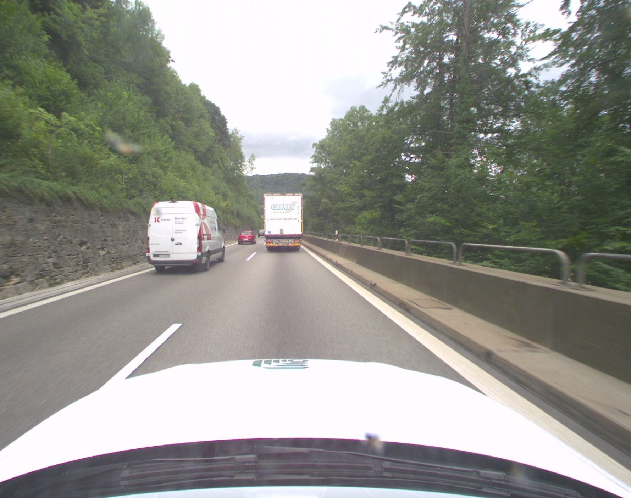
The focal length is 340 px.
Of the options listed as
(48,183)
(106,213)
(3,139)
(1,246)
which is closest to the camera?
(1,246)

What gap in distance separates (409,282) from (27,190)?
33.5ft

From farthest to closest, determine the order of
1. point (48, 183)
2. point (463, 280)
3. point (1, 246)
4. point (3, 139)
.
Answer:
point (48, 183)
point (3, 139)
point (1, 246)
point (463, 280)

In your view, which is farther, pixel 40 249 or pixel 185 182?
pixel 185 182

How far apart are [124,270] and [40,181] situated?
4.48m

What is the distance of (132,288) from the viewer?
8.56m

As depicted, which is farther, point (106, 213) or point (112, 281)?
point (106, 213)

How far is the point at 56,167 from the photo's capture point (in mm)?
10182

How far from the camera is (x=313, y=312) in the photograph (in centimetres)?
643

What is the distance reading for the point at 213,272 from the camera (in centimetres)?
1212

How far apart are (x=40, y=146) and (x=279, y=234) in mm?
14105

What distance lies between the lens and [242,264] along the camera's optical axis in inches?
585

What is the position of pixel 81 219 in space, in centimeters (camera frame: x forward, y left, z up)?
(1063, 783, 95)

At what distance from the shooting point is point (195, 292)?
824 cm

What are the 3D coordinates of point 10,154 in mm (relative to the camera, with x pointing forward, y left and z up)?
(8281, 8235, 2506)

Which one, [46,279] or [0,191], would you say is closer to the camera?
[0,191]

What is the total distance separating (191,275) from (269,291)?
416 cm

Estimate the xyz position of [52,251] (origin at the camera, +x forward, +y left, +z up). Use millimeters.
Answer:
(8954, 7439, -69)

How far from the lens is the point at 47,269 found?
8.52m

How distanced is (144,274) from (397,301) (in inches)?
310

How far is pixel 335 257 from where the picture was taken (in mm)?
17322

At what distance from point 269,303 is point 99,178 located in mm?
10954

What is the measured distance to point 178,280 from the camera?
10353mm
